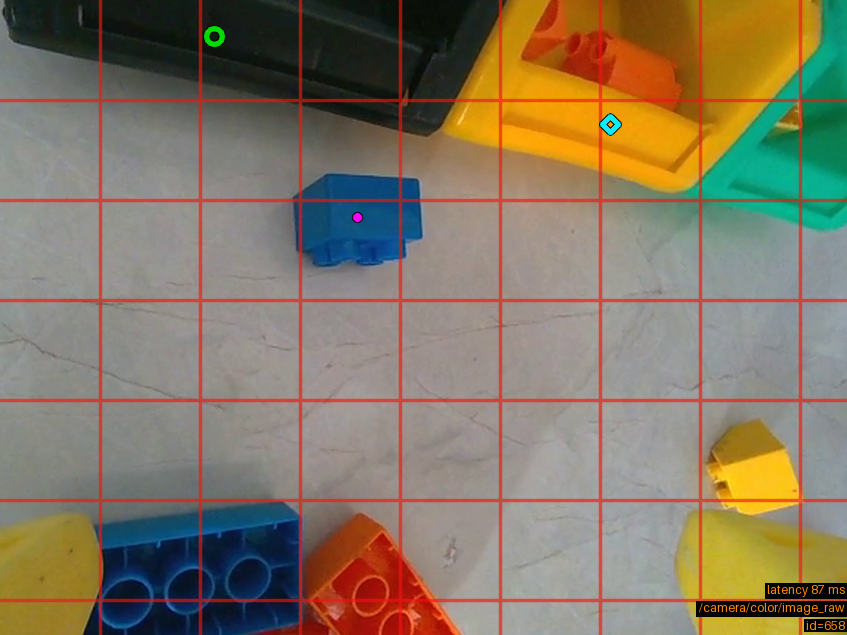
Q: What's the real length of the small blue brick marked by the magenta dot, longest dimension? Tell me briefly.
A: around 4.2 cm
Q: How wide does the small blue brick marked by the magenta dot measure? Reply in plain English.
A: The small blue brick marked by the magenta dot: about 2.7 cm.
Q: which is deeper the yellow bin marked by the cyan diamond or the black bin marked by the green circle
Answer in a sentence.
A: My answer is the yellow bin.
